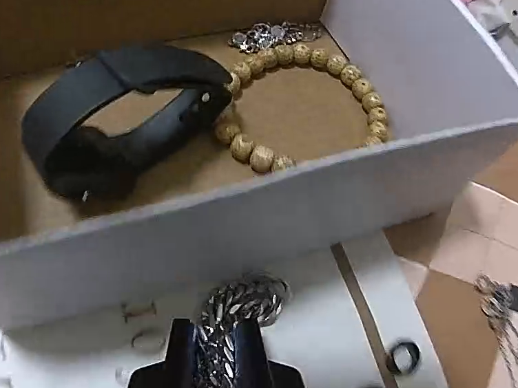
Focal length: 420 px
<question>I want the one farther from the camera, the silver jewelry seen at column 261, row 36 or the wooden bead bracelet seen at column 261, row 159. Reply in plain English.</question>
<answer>That would be the silver jewelry.</answer>
